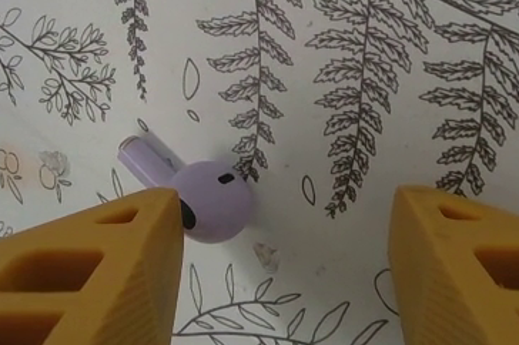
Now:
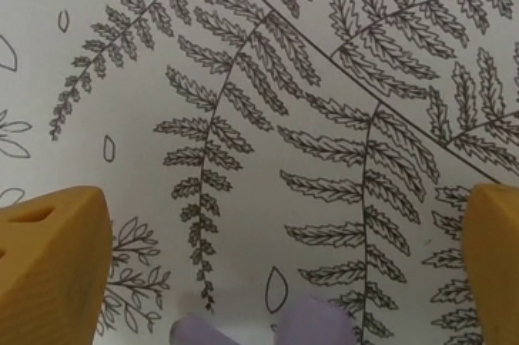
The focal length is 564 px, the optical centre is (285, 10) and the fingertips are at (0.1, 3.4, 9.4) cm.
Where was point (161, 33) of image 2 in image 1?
out of view
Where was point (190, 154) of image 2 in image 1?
out of view
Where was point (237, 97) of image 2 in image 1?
out of view
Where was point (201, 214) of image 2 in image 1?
[136, 16]
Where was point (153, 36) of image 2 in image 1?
out of view
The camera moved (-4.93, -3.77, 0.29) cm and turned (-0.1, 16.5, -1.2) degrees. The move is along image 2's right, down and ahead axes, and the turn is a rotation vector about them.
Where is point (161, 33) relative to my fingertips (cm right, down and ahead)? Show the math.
Same point in image 1: out of view, so can't triangulate
Estimated depth ≈ 10.4 cm
Right of the camera = (x - centre x) * depth / focal length = (161 - 285) * 10.4 / 564 = -2.3 cm
Down from the camera = (y - centre y) * depth / focal length = (33 - 10) * 10.4 / 564 = 0.4 cm
From the fingertips = (right, down, depth) - fingertips = (-2.3, 0.4, 10.4) - (0.1, 3.4, 9.4) = (-2.4, -3.0, 1.0) cm
Would closing now pinch that exact spot? no
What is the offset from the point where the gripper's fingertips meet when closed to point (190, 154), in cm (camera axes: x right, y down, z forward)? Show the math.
Same point in image 1: out of view, so can't triangulate
Estimated depth ≈ 10.4 cm
Right of the camera = (x - centre x) * depth / focal length = (190 - 285) * 10.4 / 564 = -1.8 cm
Down from the camera = (y - centre y) * depth / focal length = (154 - 10) * 10.4 / 564 = 2.7 cm
From the fingertips = (right, down, depth) - fingertips = (-1.8, 2.7, 10.4) - (0.1, 3.4, 9.4) = (-1.9, -0.7, 1.0) cm
Would closing now pinch that exact spot? maybe
